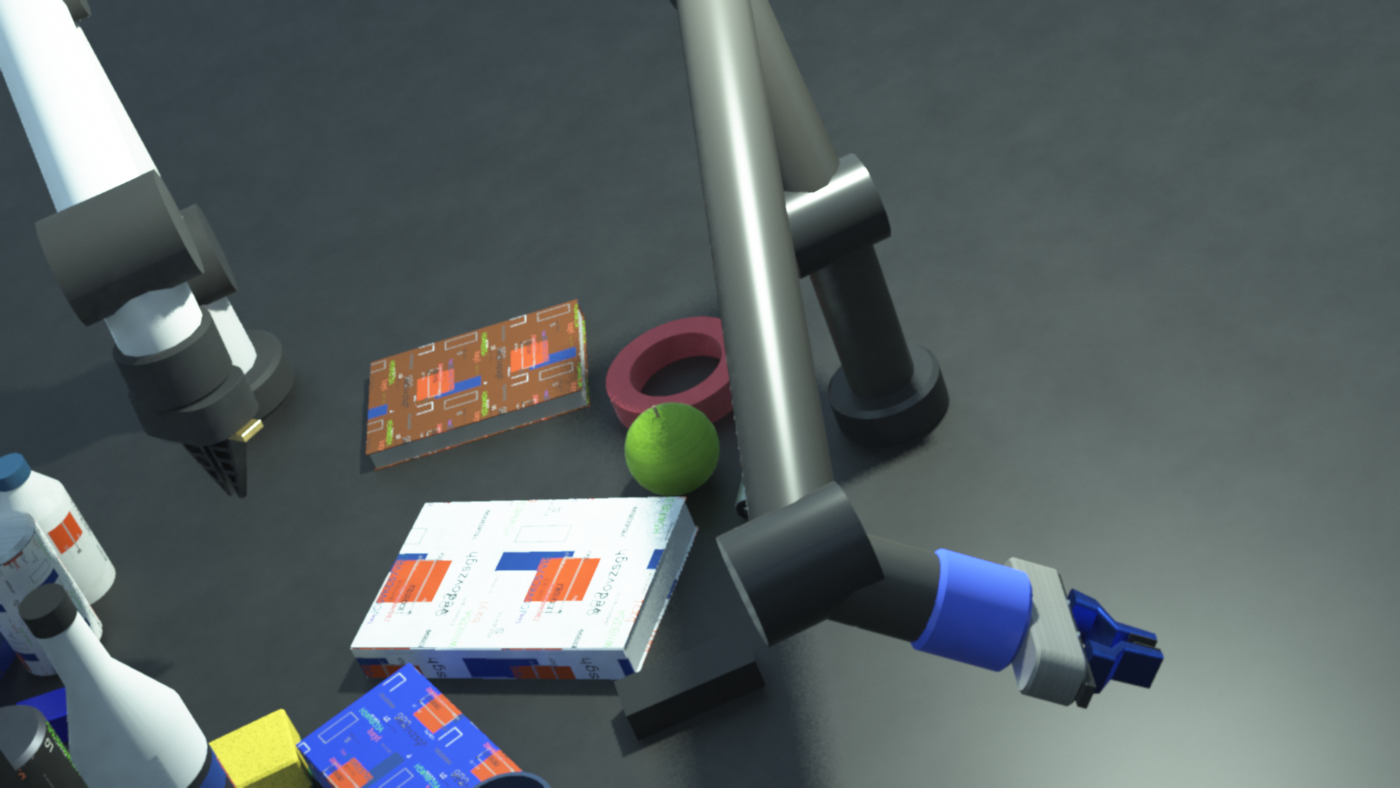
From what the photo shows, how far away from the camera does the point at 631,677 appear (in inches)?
67.48

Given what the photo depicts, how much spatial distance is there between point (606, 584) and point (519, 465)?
0.717 ft

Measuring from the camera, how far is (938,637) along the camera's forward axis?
1.35 m

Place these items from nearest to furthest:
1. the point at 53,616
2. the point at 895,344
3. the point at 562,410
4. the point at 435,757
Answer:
1. the point at 53,616
2. the point at 435,757
3. the point at 895,344
4. the point at 562,410

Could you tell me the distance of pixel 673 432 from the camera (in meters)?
1.85

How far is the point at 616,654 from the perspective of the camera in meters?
1.74

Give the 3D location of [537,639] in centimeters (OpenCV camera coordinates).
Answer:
(-11.3, 17.1, 176.4)

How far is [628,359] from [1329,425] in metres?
0.56

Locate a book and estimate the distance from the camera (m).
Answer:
[528, 589], 1.808 m

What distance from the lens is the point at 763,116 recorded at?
5.217 feet

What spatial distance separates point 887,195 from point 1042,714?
62.0cm

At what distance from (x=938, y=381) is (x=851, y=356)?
0.07 meters

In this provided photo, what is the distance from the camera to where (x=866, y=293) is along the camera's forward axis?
1.79 meters

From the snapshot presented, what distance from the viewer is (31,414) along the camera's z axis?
225.7cm

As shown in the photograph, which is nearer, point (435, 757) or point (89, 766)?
point (89, 766)

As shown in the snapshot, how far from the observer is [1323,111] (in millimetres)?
2001

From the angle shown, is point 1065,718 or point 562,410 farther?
point 562,410

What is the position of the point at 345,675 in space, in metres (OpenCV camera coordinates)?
(-0.259, 0.205, 1.848)
